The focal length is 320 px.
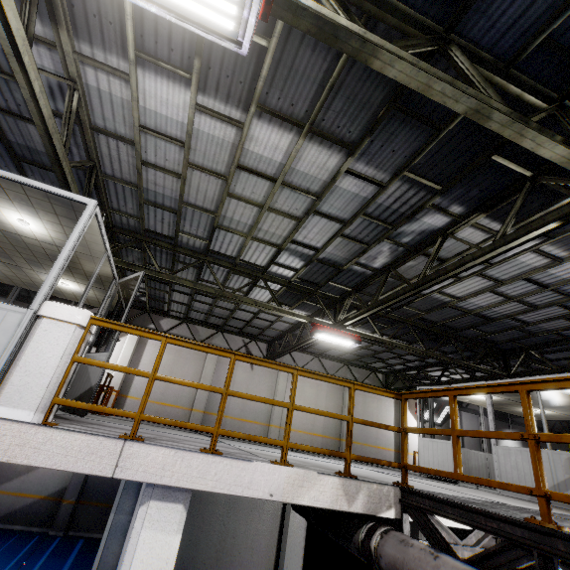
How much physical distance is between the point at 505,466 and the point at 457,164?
849 cm

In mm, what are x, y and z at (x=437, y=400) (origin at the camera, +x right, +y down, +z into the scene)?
(8788, 6660, 18803)

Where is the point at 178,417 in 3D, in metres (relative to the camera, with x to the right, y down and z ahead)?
(-4.97, 6.13, 14.87)

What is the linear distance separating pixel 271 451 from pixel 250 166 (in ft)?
23.3

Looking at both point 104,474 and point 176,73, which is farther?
point 176,73

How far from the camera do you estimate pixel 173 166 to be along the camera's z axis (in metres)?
6.60

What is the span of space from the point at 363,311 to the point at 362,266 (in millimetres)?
1314

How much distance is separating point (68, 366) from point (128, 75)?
4.43 meters

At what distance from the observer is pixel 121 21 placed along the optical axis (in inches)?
166

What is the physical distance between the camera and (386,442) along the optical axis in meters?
18.1

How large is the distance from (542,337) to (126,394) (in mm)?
16779

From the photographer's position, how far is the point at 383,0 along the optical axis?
3483 mm

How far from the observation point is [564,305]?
9.15 m

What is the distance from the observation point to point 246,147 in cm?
586

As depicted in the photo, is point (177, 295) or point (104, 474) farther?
point (177, 295)

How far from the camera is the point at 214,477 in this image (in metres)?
4.03

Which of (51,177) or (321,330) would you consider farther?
(321,330)

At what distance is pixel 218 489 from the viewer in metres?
4.00

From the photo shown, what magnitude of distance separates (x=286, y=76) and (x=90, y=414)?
35.4 ft

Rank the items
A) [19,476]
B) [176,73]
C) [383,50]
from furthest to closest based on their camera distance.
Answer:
[19,476]
[176,73]
[383,50]

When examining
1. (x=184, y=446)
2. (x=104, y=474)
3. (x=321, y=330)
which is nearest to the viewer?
(x=104, y=474)

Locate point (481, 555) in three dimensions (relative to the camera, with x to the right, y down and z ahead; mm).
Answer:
(2086, 2879, 3536)

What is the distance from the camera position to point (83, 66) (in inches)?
192
